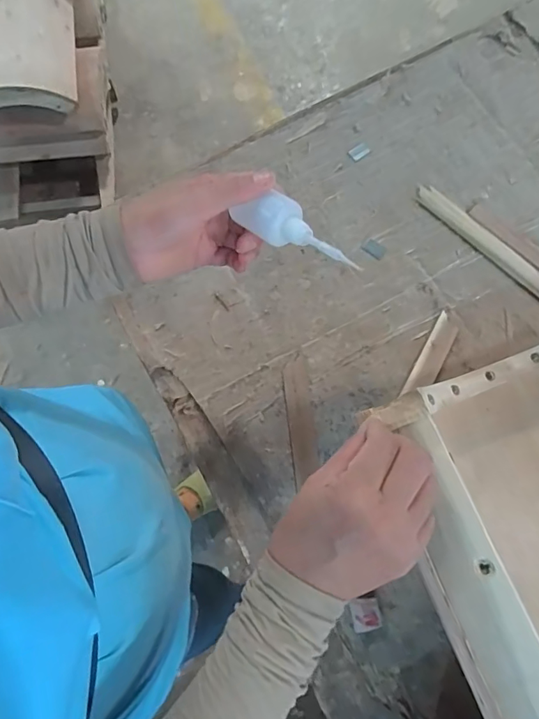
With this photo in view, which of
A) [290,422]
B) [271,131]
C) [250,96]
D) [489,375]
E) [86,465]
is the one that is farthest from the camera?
[250,96]

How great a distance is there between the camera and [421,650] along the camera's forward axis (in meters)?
0.415

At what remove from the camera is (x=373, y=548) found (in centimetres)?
26.2

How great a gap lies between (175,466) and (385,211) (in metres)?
0.947

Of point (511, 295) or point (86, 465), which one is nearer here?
point (86, 465)

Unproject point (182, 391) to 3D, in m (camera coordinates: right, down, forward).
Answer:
(-0.086, 0.032, 0.472)

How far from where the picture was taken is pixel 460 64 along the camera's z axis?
567mm

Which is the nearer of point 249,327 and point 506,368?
point 506,368

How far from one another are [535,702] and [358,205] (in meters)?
0.453

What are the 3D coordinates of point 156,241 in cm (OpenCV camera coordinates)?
(-7.7, -8.0, 32.2)

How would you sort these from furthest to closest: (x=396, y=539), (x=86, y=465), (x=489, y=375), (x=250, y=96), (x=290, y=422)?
(x=250, y=96) → (x=290, y=422) → (x=489, y=375) → (x=86, y=465) → (x=396, y=539)

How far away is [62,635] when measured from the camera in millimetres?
234

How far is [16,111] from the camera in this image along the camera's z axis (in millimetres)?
1174

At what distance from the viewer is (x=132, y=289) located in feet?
1.613

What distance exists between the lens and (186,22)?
64.09 inches

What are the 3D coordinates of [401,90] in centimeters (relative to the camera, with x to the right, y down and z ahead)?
(15.5, -31.7, 56.3)

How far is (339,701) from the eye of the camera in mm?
411

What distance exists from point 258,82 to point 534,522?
1555 millimetres

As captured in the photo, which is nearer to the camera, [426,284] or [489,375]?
[489,375]

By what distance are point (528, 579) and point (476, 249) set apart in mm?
327

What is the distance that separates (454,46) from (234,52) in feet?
4.195

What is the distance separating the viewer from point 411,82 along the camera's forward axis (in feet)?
1.852

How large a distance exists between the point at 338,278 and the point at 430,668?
373 millimetres
